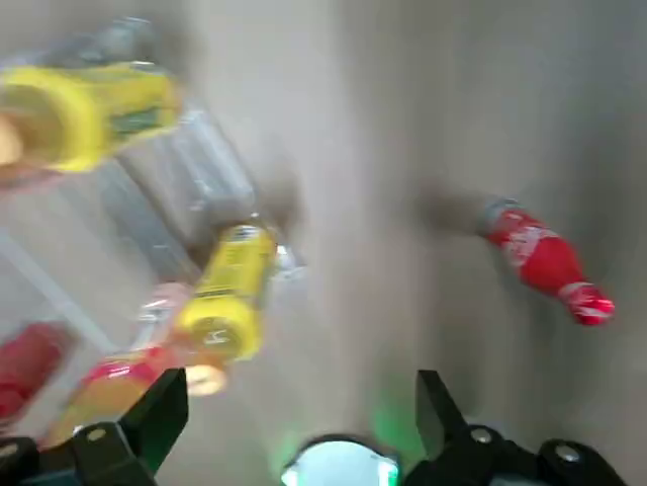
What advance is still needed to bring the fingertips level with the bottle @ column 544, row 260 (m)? 0.181 metres.
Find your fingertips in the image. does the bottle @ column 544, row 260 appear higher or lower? Higher.
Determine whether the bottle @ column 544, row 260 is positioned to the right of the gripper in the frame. Yep.
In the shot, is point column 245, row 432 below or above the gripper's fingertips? Below.
